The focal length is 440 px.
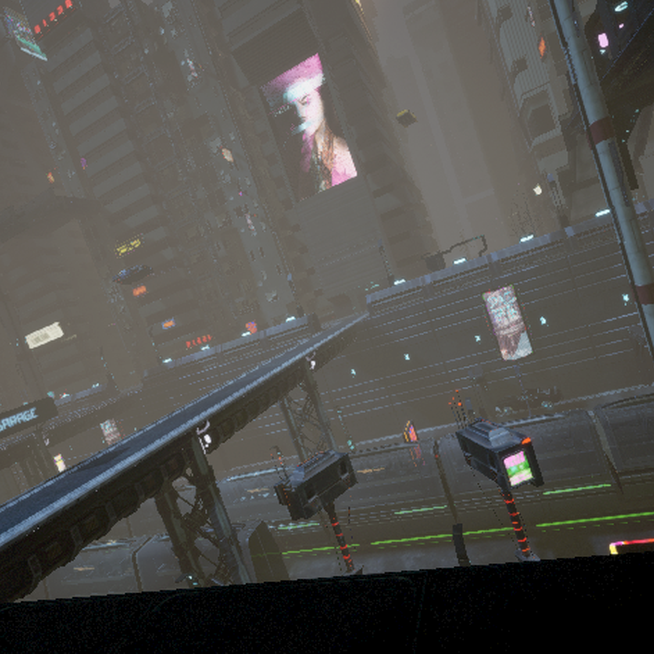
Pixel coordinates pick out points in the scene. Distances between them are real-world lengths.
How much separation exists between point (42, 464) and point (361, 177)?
148 feet

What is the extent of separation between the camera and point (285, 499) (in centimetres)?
1591

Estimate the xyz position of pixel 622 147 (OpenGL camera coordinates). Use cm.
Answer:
(1584, 957, -2446)

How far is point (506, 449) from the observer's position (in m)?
13.0

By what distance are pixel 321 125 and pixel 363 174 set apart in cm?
2420

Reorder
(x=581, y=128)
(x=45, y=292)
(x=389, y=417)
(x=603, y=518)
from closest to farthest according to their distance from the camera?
(x=603, y=518) < (x=581, y=128) < (x=389, y=417) < (x=45, y=292)

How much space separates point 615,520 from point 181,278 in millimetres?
53736

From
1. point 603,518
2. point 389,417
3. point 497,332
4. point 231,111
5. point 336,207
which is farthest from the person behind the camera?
point 231,111

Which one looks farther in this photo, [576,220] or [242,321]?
[242,321]

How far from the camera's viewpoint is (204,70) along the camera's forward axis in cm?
5756

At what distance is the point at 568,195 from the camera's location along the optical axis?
39.4 metres

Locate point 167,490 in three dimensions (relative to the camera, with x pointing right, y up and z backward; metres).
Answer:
(-7.45, -7.65, -20.35)

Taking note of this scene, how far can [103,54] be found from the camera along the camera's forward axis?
59.4m

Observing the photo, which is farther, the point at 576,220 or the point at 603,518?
the point at 576,220

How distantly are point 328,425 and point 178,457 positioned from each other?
1614 cm

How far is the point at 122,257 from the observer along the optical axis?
63.2 meters

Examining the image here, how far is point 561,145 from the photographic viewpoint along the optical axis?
184 ft

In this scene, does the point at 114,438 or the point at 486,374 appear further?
the point at 114,438

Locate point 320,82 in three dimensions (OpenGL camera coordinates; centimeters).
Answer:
(-110, 3691, -6817)

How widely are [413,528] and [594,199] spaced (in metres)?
35.1

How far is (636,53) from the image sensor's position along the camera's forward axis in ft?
65.8

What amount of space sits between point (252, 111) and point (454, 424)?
151ft

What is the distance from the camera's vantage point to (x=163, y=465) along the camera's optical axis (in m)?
16.6
